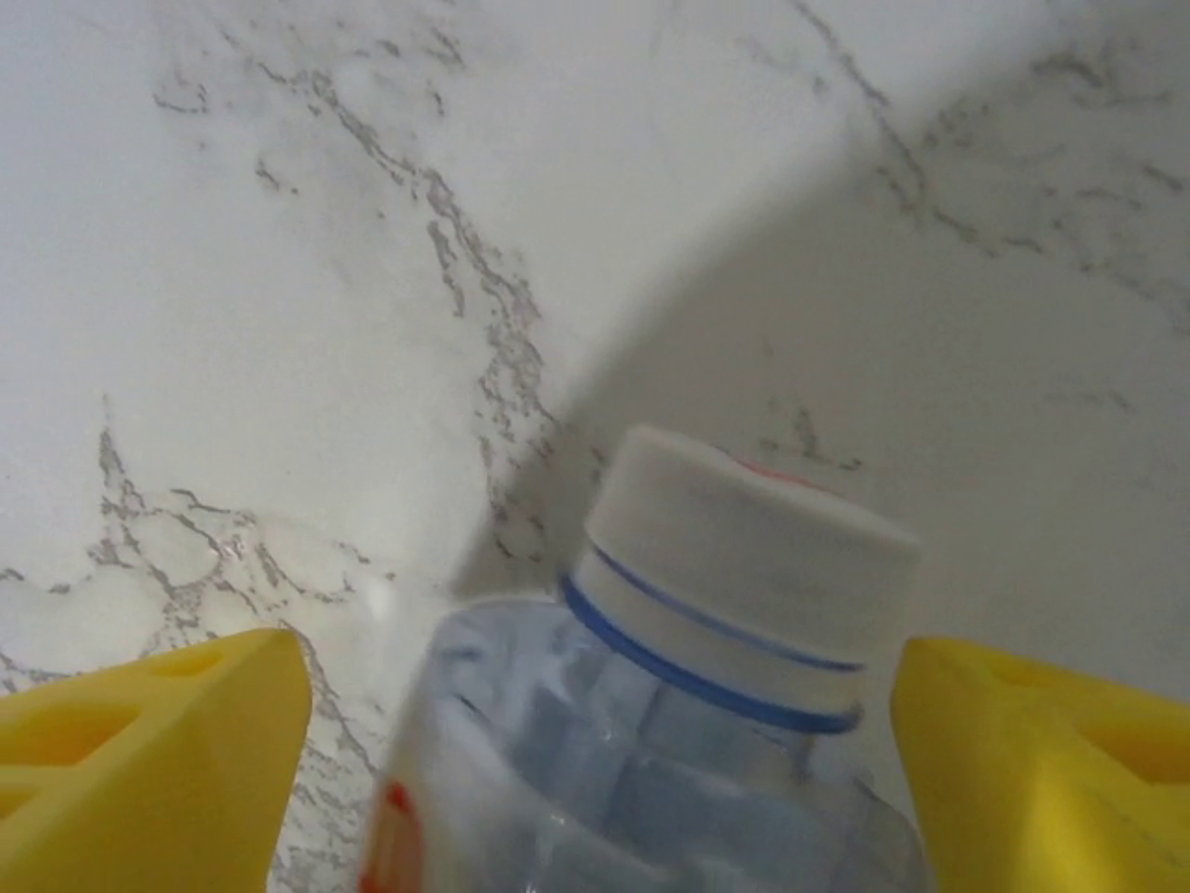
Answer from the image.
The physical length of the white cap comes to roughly 4.7 centimeters.
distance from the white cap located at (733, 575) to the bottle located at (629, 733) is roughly 2.3 centimeters
